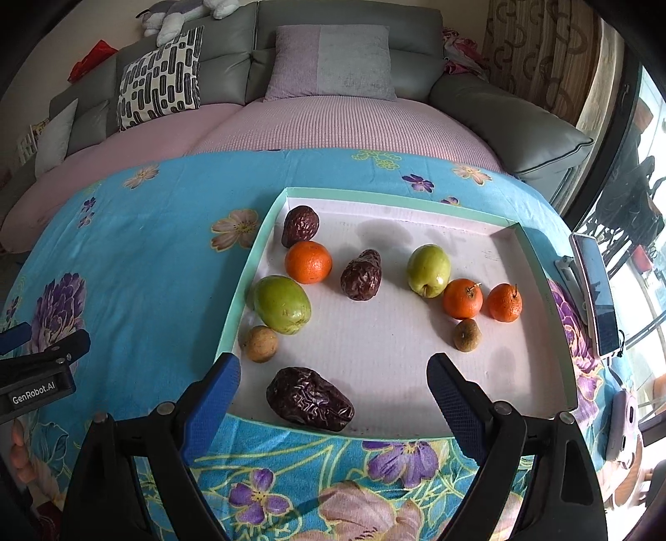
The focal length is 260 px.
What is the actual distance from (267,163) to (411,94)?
0.742 meters

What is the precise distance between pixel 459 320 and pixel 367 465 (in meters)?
0.140

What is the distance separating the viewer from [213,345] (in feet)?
0.610

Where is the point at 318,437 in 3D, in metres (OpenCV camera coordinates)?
(-0.009, 0.103, 0.152)

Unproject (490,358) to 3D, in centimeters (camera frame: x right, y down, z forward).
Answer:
(13.6, 6.1, 18.1)

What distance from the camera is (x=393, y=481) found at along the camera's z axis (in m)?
0.131

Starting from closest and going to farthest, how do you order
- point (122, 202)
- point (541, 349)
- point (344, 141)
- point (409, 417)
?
1. point (409, 417)
2. point (541, 349)
3. point (122, 202)
4. point (344, 141)

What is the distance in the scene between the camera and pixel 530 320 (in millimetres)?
201

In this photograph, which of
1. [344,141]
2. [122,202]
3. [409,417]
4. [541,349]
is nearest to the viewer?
[409,417]

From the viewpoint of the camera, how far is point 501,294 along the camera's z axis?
18.8 centimetres

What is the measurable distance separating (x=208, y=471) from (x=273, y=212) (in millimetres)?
236

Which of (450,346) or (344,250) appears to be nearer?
(450,346)

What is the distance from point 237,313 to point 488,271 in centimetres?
24.7

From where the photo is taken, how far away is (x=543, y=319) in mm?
193

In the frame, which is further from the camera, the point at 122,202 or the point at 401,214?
the point at 122,202

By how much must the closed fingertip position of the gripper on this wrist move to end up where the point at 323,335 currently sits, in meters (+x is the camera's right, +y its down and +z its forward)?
(-0.007, 0.001, 0.064)

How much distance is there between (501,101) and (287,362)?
0.807m

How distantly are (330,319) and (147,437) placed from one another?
0.526 feet

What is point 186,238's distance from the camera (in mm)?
258

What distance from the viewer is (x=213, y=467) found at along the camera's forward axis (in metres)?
0.130

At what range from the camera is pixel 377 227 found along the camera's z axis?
26.7 centimetres

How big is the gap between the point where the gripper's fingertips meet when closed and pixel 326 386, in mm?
32

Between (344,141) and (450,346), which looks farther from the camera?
(344,141)

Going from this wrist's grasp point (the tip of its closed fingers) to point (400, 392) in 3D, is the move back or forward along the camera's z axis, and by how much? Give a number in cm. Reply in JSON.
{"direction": "forward", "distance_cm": 3.9}

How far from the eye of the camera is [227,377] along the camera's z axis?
3.77 inches

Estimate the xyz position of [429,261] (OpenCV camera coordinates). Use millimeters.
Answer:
(78, -19, 193)

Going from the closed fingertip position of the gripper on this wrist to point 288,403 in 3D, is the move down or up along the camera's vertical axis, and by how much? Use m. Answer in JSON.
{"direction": "down", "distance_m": 0.032}
